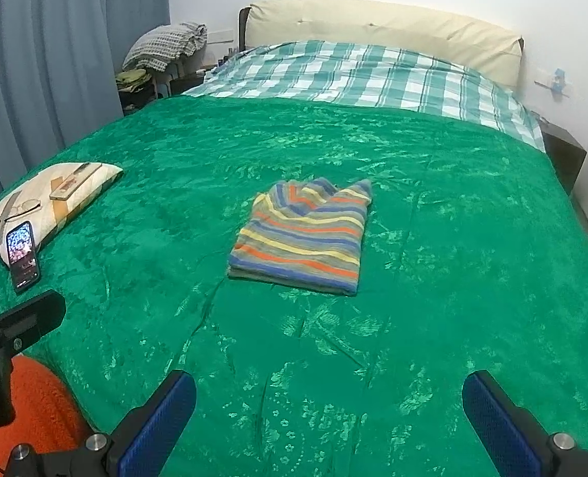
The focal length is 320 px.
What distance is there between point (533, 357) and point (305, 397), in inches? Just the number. 12.3
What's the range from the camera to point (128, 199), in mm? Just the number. 677
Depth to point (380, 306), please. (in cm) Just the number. 41.3
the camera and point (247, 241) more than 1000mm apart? no
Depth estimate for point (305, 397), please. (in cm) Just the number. 32.2
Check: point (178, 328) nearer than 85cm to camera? yes
